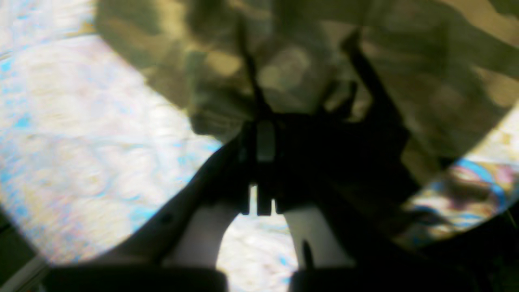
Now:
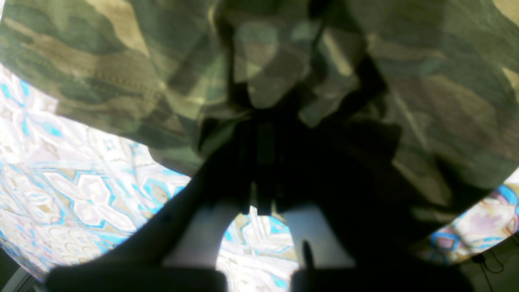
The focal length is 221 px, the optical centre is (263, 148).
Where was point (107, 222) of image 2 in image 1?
[143, 194]
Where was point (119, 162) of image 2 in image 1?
[169, 137]
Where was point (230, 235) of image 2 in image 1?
hidden
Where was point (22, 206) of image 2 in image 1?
[71, 178]
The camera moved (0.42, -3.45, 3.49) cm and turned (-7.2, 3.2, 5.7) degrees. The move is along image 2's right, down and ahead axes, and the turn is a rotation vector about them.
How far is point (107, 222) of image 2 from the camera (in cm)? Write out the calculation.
In image 1: (143, 194)
Lens distortion: small
Without the rotation = (143, 194) rotated by (7.2, -3.2, -5.7) degrees = (133, 179)
Shift in y = 179 - 222 = -43 px
Pixels from centre = 179 - 148 = 31 px
Depth = (focal length * move down - pixels from centre * move ahead) / shift = (221 * (-3.45) - 31 * 3.49) / (-43) = (-762.45 - 108.19) / (-43) = -870.64 / (-43) = 20.2 cm
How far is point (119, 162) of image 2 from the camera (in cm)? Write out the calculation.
In image 1: (169, 137)
Lens distortion: small
Without the rotation = (169, 137) rotated by (7.2, -3.2, -5.7) degrees = (151, 119)
Shift in y = 119 - 162 = -43 px
Pixels from centre = 119 - 148 = -29 px
Depth = (focal length * move down - pixels from centre * move ahead) / shift = (221 * (-3.45) - (-29) * 3.49) / (-43) = (-762.45 - (-101.21)) / (-43) = -661.24 / (-43) = 15.4 cm
